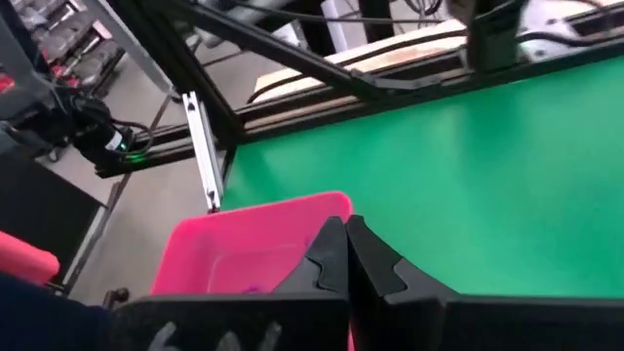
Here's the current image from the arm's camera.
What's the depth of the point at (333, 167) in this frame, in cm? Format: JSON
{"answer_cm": 40.3}

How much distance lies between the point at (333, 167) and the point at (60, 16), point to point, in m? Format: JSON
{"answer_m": 4.023}

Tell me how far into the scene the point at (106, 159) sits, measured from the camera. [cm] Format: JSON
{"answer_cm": 53.1}

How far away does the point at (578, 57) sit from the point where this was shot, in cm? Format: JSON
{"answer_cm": 37.9}

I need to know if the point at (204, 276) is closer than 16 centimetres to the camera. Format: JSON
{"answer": false}

